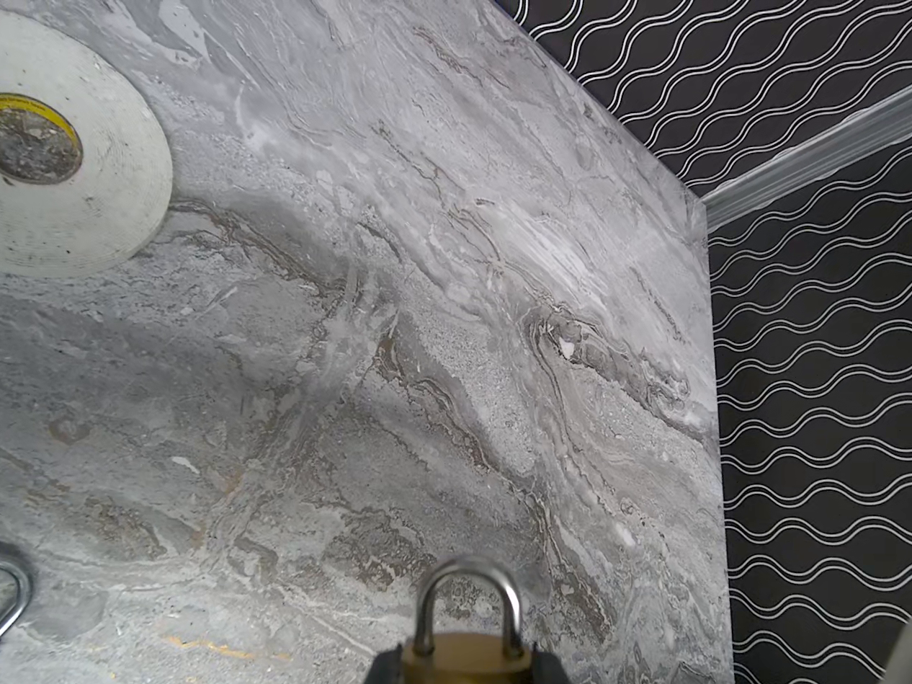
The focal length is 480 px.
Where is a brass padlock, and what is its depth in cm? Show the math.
Location: (465, 671)
Opposite edges: (404, 675), (529, 675)
Span in pixels = 529 - 404 = 125 px
Real span ~ 2.1 cm
Depth = focal length * real span / span in pixels = 480 * 2.1 / 125 = 8.1 cm
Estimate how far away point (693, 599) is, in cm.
52.2
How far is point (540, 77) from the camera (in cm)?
51.4
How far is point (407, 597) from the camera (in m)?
0.319
